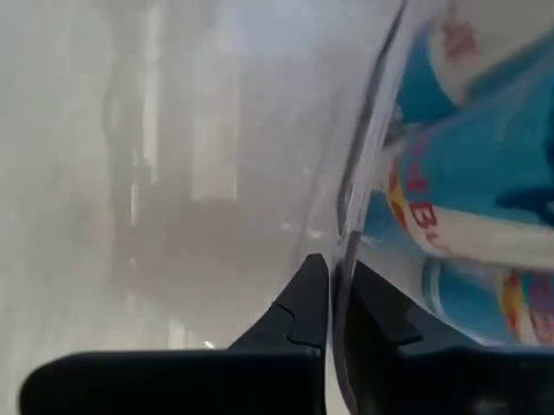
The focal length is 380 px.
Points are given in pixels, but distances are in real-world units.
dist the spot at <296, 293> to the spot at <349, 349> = 0.018 meters
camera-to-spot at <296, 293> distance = 0.080 meters
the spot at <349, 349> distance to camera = 0.083 meters
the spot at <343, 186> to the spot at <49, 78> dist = 0.149 meters
